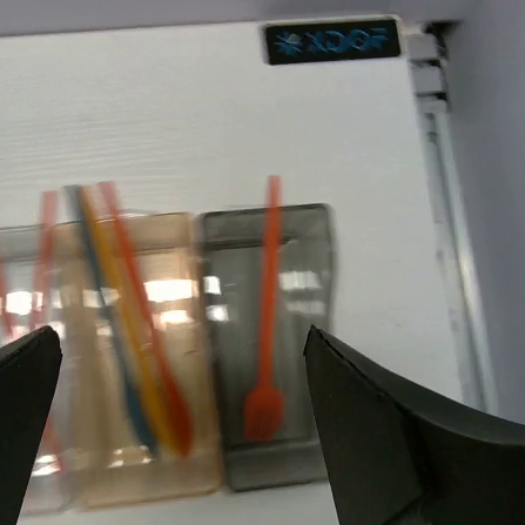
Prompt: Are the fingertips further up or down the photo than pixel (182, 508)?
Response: up

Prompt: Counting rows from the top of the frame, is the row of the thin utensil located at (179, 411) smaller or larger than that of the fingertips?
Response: larger

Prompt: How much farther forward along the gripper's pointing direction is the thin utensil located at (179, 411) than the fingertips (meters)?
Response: 0.050

